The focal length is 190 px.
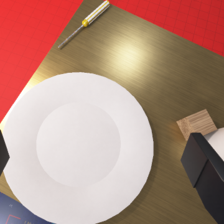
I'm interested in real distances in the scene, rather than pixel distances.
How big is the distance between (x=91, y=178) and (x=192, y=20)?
1.286 ft

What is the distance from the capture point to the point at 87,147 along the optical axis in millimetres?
323

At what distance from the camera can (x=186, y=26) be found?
0.430m

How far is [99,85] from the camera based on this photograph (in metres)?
0.346

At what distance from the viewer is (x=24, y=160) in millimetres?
296

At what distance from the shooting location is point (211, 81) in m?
0.399

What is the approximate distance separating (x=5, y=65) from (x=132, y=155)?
286mm

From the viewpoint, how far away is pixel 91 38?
38.4cm

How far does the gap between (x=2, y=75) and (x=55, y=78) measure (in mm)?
102

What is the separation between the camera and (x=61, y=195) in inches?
11.50

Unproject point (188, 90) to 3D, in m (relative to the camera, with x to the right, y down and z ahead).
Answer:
(0.146, -0.041, 0.386)

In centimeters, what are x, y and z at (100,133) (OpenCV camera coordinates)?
(-2.1, 3.7, 33.3)

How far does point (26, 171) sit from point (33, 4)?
0.334m

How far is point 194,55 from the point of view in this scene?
0.410 metres

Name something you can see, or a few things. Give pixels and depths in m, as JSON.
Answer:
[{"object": "screwdriver", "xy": [91, 17], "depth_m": 0.382}, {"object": "cube", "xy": [197, 124], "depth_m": 0.328}, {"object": "plate", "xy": [77, 149], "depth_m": 0.319}]
